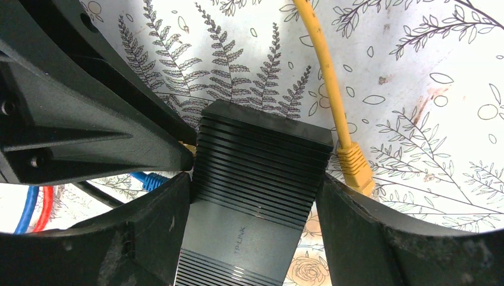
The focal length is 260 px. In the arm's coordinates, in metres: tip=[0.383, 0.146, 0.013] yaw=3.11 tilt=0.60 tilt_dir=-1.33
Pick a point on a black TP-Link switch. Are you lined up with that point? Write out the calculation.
Black TP-Link switch: at (263, 154)
Spot straight below the gripper: (253, 177)
Offset right in the picture ≈ 0.008 m
Offset up in the picture ≈ 0.020 m
Picture right, in the arm's axes = (cos(yaw), sin(yaw)) = (cos(3.11), sin(3.11)) = (-1.000, 0.032)
Picture up, in the arm's axes = (-sin(yaw), cos(yaw)) = (-0.032, -1.000)
Move = offset right × picture right + offset up × picture up = 0.008 × (-1.000, 0.032) + 0.020 × (-0.032, -1.000) = (-0.009, -0.020) m
Target = tip + move = (0.383, 0.146) + (-0.009, -0.020) = (0.374, 0.126) m
Length of the move = √((-0.009)² + (-0.020)²) = 0.022 m
Lined up (within 0.02 m)? 0.022 ≥ 0.02, so no
